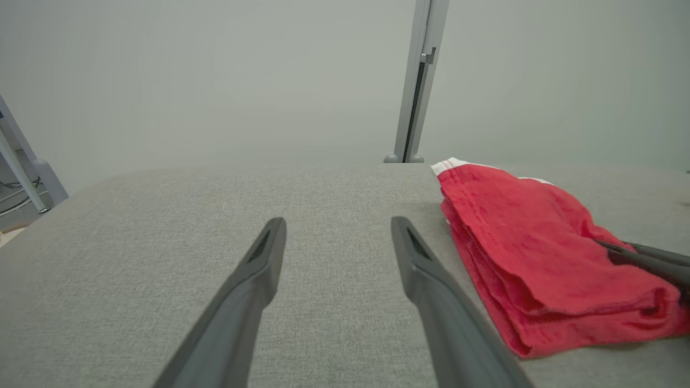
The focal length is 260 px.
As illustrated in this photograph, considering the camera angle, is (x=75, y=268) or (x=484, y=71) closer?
(x=75, y=268)

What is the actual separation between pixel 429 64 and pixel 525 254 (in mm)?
573

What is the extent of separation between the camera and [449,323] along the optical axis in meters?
0.066

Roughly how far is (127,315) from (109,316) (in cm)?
1.4

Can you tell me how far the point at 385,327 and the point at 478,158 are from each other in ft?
2.387

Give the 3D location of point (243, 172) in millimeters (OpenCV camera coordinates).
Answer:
(-147, -49, 380)

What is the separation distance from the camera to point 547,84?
2.137 ft

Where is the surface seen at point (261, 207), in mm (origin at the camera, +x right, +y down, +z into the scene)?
(-92, 1, 288)

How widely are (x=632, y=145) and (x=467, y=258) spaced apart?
0.974 m

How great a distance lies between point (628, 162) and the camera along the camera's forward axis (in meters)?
0.792

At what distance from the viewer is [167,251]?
0.230 metres

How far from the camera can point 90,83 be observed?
0.578 meters

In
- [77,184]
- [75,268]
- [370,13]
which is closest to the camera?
[75,268]

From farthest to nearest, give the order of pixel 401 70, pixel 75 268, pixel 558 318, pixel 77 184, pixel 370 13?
pixel 77 184, pixel 401 70, pixel 370 13, pixel 75 268, pixel 558 318

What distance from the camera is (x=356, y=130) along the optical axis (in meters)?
0.696

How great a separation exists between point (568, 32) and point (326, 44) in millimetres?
564

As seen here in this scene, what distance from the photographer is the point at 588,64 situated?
0.625 metres

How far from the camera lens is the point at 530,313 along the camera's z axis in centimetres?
16.2

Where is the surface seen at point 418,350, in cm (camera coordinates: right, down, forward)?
(4.6, 9.1, 16.4)

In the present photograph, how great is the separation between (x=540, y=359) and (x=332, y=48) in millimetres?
635

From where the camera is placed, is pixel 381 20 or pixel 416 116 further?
pixel 416 116

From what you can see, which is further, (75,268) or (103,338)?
(75,268)

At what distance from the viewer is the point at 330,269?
216mm
